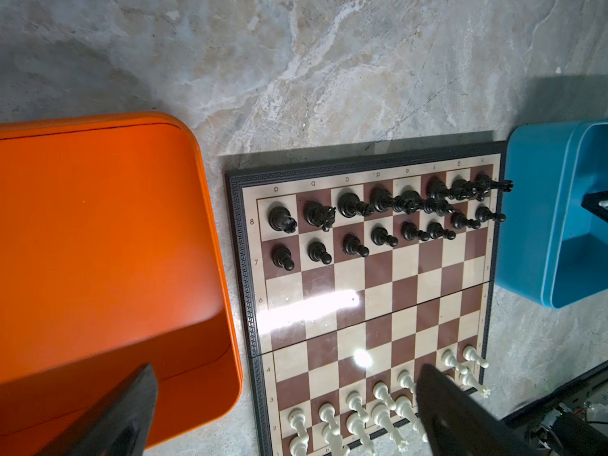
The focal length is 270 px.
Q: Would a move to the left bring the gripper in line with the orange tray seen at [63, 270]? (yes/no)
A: yes
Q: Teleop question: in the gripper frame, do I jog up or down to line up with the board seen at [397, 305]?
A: down
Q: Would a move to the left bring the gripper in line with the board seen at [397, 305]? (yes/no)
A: no
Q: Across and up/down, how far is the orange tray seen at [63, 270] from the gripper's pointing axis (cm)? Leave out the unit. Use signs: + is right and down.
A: (-14.8, 2.3)
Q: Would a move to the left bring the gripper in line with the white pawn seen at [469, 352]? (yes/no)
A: no
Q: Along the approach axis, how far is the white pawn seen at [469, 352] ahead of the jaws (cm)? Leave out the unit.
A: 15.5
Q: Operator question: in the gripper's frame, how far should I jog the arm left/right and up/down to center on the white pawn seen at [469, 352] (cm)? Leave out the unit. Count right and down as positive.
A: (21.7, 18.2)
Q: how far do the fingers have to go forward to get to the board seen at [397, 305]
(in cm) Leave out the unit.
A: 14.6
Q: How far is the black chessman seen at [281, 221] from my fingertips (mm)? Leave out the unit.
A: 110
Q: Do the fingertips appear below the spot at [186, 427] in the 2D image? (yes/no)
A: no
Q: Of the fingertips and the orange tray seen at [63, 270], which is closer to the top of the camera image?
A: the orange tray seen at [63, 270]
